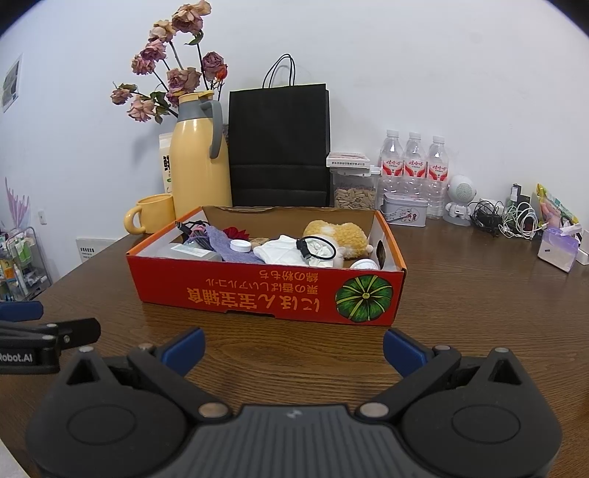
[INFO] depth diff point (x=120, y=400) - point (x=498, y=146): -51.5 centimetres
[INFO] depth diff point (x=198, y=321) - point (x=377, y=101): -30.7 centimetres
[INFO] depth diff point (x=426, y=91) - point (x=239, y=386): 34.0 centimetres
